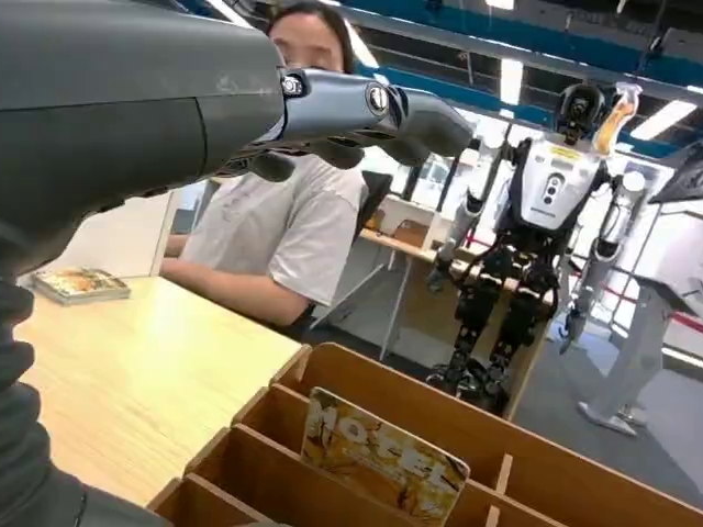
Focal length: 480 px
How far back from the lens is the spot at pixel 472,418? I need it in meters. Number only.
Answer:
0.172
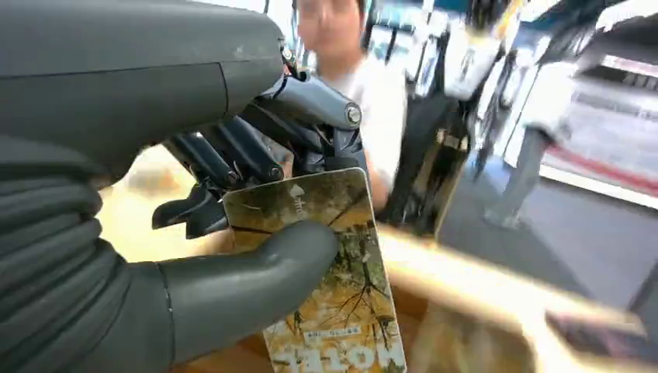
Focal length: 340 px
How far back from the lens is the spot at pixel 163,236? I need it in meters. Number only.
Answer:
0.415
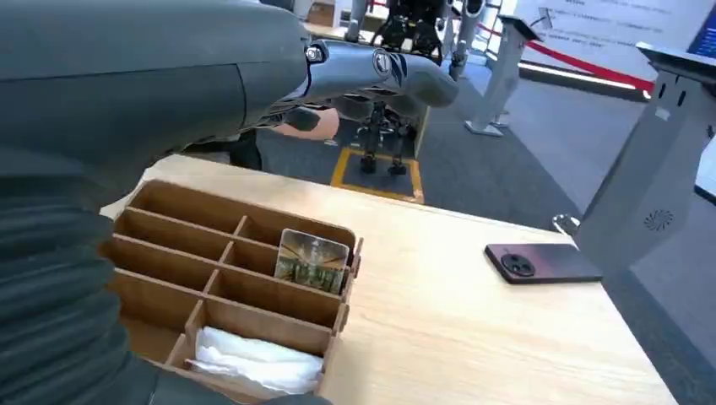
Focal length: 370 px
How far back from the lens is the spot at pixel 655,181? I need it in meters. Number only.
Answer:
1.183
